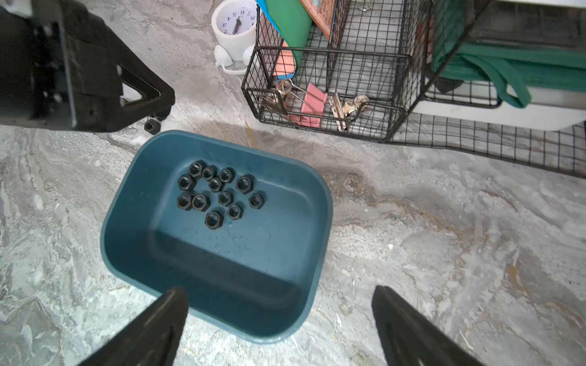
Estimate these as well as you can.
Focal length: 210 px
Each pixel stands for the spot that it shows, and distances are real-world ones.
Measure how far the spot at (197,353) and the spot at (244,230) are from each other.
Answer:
about 14 cm
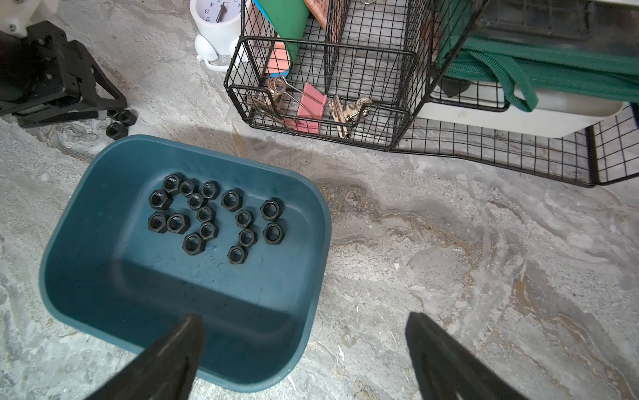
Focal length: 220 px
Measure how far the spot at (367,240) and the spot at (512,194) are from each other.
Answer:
about 17 cm
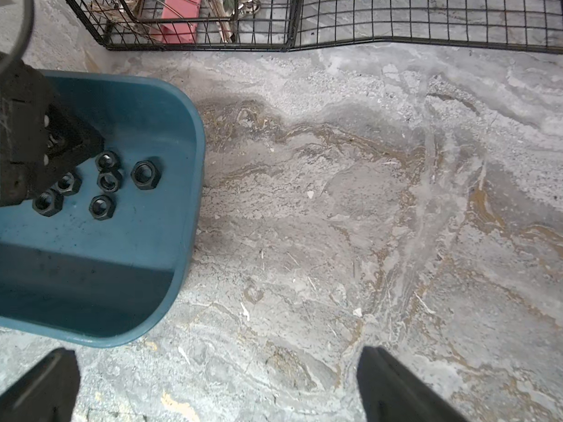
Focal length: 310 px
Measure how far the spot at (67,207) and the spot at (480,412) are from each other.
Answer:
about 34 cm
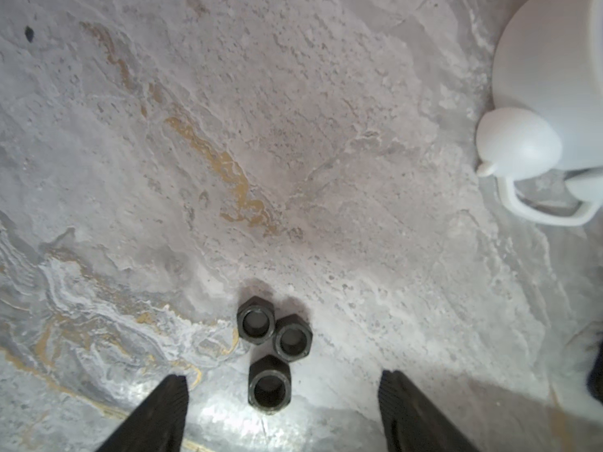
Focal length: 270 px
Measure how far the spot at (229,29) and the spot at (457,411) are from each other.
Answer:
about 22 cm
